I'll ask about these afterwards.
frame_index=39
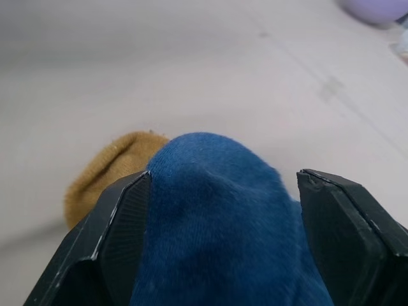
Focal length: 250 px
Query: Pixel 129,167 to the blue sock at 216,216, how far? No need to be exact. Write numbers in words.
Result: Forty-six millimetres
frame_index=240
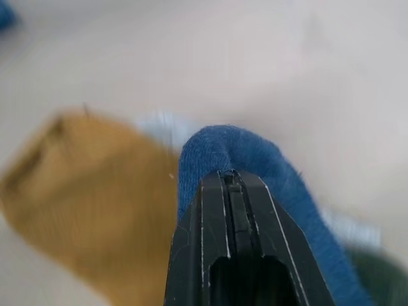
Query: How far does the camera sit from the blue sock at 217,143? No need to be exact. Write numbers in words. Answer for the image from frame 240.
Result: One hundred four millimetres
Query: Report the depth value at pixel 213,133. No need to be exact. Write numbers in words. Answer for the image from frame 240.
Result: One hundred eight millimetres
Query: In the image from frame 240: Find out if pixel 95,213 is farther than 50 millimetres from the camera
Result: Yep
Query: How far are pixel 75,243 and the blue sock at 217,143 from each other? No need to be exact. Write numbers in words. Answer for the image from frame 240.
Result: Eighty-one millimetres
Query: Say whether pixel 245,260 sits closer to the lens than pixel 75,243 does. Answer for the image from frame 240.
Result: Yep
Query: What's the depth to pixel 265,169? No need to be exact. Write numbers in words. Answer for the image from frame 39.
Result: One hundred thirty-two millimetres
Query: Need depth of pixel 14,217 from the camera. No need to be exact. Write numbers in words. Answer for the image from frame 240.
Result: One hundred twenty-five millimetres
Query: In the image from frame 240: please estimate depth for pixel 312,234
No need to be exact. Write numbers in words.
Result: One hundred six millimetres
